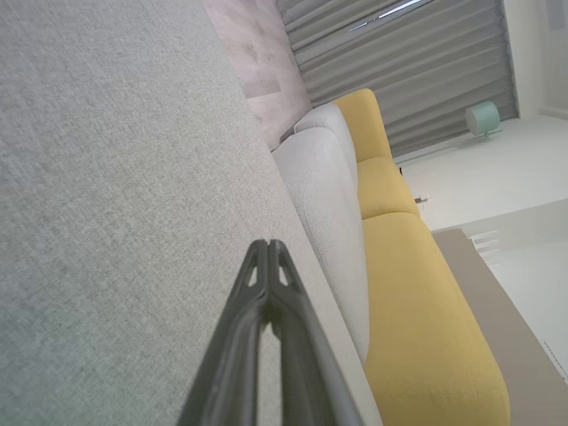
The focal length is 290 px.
distance from camera to the surface at (536, 365): 97 cm
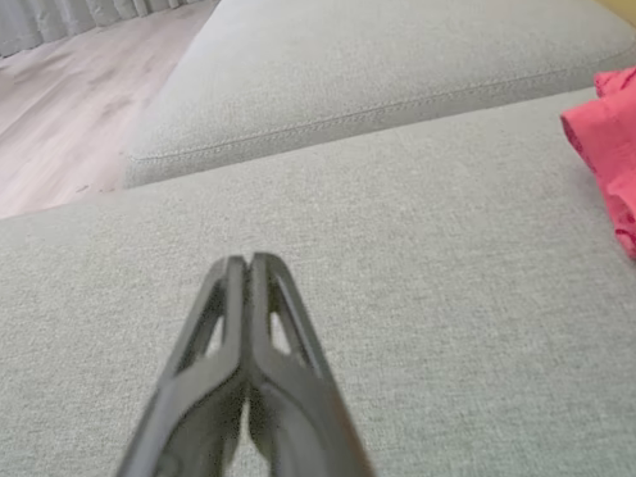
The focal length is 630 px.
distance from camera to the surface at (237, 314): 9 cm
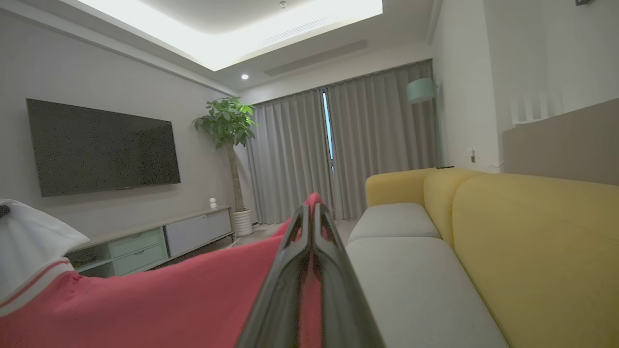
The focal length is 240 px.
distance from camera to the surface at (175, 126): 283 cm
